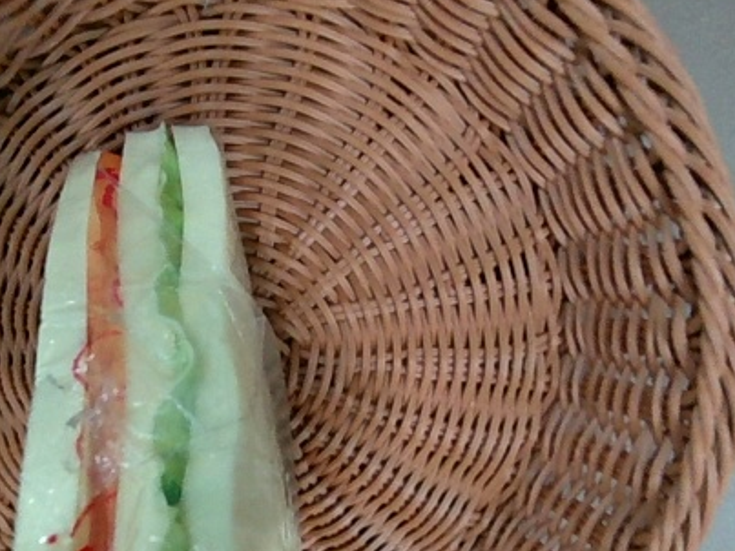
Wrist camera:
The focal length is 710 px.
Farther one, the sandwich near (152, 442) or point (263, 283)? point (263, 283)
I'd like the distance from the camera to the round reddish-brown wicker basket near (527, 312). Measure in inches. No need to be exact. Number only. 9
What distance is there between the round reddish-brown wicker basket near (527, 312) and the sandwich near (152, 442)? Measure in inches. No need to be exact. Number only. 5
